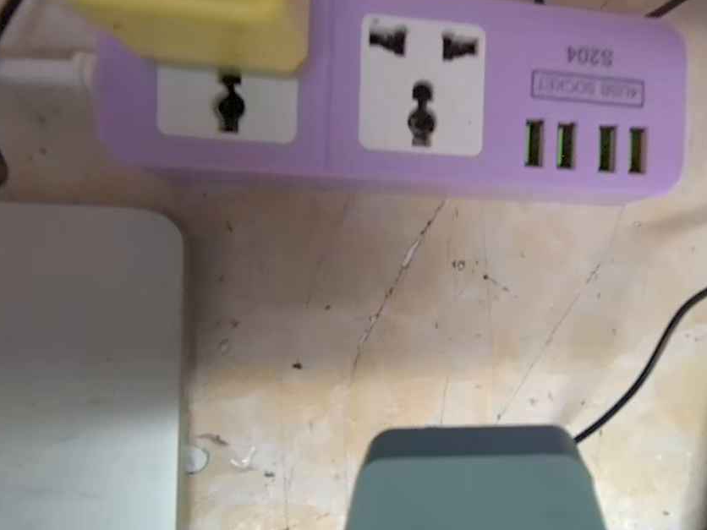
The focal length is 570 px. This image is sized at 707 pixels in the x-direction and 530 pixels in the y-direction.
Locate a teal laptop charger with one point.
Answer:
(470, 507)

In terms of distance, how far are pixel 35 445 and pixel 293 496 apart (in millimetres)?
71

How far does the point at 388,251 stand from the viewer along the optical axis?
0.185m

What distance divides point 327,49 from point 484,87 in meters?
0.042

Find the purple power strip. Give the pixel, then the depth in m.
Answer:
(331, 112), 0.154 m

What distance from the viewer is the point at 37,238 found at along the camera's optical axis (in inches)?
6.88

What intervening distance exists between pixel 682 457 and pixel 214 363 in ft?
0.529

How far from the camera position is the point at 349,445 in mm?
187

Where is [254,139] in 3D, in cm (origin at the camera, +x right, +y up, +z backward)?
(-2.3, 3.0, -15.4)

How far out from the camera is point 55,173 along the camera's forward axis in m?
0.187

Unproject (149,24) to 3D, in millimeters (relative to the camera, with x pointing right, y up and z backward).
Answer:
(-37, 43, -119)

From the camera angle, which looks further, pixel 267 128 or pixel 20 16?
pixel 20 16

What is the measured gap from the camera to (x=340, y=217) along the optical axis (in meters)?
0.185

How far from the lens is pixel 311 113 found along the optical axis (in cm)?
15.4

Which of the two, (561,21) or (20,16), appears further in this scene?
(20,16)

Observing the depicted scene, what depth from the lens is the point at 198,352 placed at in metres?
0.187

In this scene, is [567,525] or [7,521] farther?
[7,521]

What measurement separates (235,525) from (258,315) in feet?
0.201

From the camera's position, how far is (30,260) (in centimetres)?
17.5
